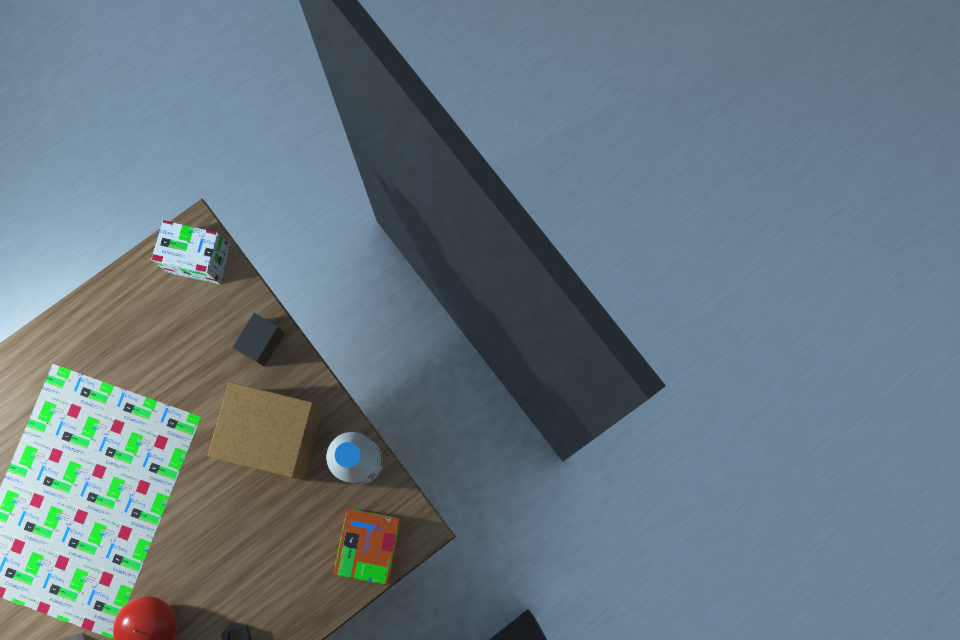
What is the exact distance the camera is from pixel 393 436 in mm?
2114

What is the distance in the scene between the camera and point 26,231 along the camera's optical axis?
2.185m

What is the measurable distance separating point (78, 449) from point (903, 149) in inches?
64.23

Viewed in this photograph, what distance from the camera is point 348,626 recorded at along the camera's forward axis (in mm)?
2053

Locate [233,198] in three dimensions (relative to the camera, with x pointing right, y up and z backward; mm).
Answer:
(-482, 238, -2196)

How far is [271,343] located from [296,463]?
17.1 cm

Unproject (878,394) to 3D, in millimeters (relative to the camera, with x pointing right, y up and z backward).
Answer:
(755, -141, -2126)

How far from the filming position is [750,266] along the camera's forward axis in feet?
7.121

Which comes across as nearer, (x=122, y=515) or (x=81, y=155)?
(x=122, y=515)

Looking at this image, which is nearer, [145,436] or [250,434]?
[250,434]

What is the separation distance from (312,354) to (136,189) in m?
0.905

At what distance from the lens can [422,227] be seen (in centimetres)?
163.0

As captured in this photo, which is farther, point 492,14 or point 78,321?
point 492,14

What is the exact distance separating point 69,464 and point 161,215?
0.840 meters

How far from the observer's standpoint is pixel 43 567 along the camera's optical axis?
142.9 centimetres

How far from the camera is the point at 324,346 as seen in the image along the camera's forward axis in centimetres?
214.4

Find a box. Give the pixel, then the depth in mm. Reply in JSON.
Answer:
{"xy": [191, 252], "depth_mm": 1423}

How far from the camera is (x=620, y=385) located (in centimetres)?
109.6
